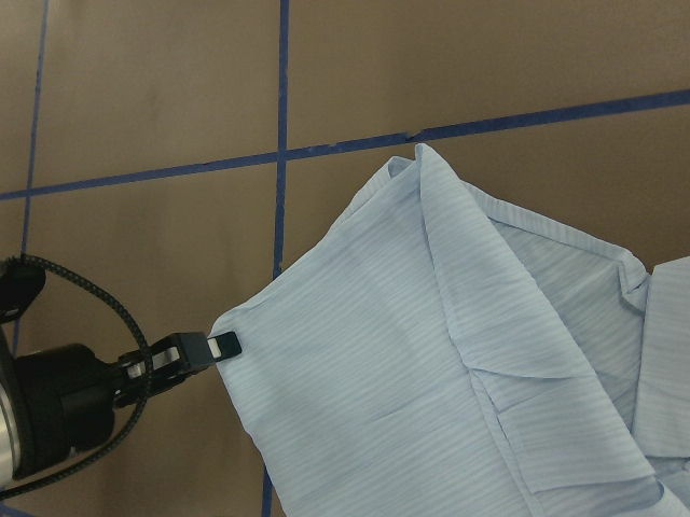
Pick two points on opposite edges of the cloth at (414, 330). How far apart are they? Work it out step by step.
Actual span: about 35.8 cm
Opposite edges: (212, 330), (653, 330)
Span in the image = 653 - 212 = 441 px
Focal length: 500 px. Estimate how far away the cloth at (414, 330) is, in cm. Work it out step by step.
Depth = focal length * actual span / span in the image = 500 * 35.8 / 441 = 40.6 cm
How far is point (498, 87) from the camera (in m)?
0.383
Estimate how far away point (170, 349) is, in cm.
36.5
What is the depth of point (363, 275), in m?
0.409
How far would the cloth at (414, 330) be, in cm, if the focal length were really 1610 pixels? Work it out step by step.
Depth = focal length * actual span / span in the image = 1610 * 35.8 / 441 = 130.7 cm
